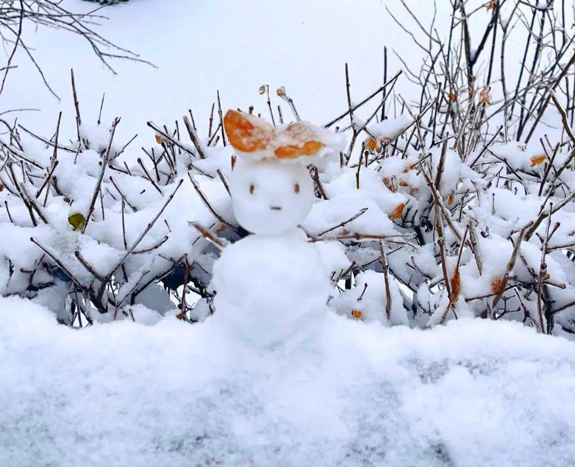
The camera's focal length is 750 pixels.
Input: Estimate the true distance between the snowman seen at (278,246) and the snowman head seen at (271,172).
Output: 5.6 centimetres
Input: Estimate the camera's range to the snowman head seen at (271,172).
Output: 54.0 centimetres
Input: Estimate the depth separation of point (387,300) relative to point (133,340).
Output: 12.7 centimetres
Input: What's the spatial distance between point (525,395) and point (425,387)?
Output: 7.7 centimetres
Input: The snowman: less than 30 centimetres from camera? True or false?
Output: false
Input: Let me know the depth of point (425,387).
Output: 58.4 centimetres
